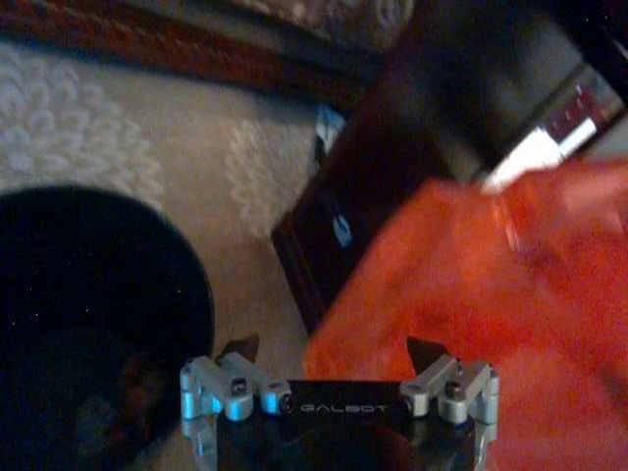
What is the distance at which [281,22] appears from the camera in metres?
0.731

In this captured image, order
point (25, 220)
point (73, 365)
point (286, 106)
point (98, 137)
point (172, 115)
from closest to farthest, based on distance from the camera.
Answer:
point (25, 220)
point (73, 365)
point (98, 137)
point (172, 115)
point (286, 106)

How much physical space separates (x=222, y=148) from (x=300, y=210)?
273 millimetres

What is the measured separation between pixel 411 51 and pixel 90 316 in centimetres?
57.5

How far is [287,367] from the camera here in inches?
25.40

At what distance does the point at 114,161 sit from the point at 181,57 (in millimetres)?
237

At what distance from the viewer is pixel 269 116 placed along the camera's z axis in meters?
1.010

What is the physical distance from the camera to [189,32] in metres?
0.719

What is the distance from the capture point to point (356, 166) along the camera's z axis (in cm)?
61.7

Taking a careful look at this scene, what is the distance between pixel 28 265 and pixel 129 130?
42.5 cm

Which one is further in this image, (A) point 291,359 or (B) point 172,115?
(B) point 172,115

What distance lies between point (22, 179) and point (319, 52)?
0.755 m

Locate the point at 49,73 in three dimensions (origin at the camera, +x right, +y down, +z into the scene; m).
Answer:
(-0.548, -0.255, 0.645)

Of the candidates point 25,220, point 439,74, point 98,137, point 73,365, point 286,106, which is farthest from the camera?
point 286,106

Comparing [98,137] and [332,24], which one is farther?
[332,24]

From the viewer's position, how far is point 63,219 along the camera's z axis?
332mm

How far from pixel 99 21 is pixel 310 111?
69.1 centimetres

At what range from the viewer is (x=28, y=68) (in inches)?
24.55

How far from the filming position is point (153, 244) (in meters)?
0.373

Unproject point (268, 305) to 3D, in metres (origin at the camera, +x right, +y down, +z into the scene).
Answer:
(-0.108, 0.106, 0.689)

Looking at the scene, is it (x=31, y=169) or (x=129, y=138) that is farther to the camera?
(x=129, y=138)

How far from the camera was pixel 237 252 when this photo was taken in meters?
0.709

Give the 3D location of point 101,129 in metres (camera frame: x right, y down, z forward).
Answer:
(-0.449, -0.172, 0.655)
